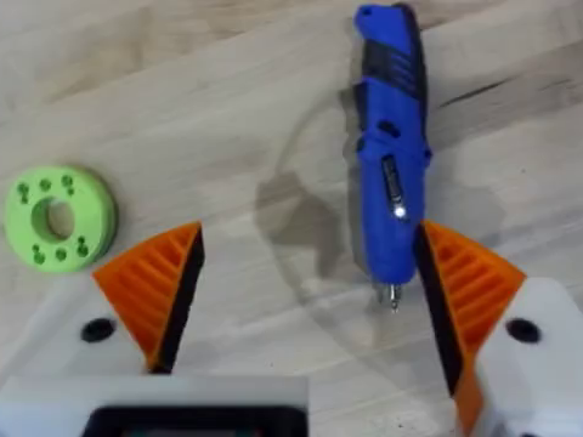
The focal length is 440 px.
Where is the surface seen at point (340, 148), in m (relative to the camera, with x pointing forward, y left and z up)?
(0.357, -0.040, 0.056)

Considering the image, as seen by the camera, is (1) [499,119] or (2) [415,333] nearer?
(1) [499,119]

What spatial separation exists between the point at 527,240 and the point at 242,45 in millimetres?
277

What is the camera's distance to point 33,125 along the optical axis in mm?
380

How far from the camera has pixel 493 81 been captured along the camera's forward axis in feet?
1.117

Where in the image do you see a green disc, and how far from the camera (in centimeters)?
(60, 219), 38.4 centimeters

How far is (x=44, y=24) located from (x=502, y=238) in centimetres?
41.4

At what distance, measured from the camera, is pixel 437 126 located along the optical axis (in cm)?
34.8

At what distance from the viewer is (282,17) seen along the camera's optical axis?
1.150ft

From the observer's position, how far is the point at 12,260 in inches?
15.59

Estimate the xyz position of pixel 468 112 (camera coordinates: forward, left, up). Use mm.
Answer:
(345, -138, 83)

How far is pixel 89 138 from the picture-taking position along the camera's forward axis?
37.6cm

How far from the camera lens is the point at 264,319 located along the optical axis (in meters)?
0.380

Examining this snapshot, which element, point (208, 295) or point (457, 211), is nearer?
point (457, 211)

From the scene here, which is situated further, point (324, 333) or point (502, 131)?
point (324, 333)

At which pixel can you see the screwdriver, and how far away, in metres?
[392,145], 0.313 metres

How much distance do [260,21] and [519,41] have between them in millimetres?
201

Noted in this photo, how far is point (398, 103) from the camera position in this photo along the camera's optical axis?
31.2 centimetres

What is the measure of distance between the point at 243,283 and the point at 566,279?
0.262 m
